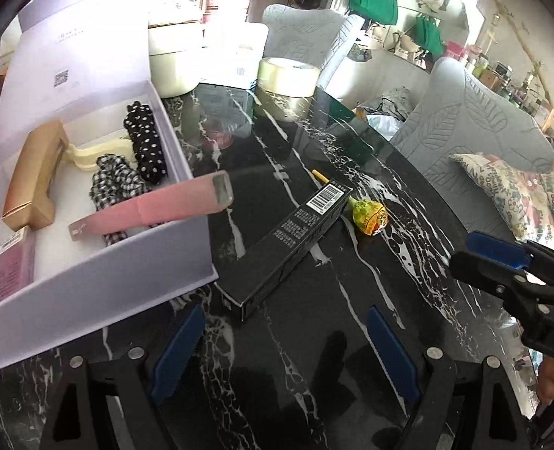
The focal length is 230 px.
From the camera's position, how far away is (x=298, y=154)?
230 millimetres

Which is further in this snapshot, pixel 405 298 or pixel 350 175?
pixel 350 175

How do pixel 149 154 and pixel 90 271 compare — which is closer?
pixel 90 271

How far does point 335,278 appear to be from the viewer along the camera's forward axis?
0.482 ft

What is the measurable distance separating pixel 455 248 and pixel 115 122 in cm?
39.8

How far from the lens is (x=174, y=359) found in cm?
7.0

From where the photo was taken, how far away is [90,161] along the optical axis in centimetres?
15.6

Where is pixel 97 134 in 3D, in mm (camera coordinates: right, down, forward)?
(-207, -108, 194)

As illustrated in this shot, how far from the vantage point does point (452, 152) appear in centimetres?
34.3

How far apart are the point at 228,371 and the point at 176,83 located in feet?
1.13

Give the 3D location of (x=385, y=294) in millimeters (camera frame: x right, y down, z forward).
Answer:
(76, 48, 145)

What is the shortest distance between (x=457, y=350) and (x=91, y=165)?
1.154 feet

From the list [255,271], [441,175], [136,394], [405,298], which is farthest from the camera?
[441,175]

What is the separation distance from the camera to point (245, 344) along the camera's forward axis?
11.2 cm

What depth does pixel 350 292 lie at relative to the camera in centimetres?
14.2

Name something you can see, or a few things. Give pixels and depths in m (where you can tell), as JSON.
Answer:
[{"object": "black carton", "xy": [288, 242], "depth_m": 0.126}, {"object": "gold case", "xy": [33, 182]}, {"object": "lilac box", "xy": [94, 284], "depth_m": 0.075}, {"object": "pink bar", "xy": [151, 208], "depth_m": 0.083}]

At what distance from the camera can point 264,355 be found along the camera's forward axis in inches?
4.31

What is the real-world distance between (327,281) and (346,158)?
0.509 feet
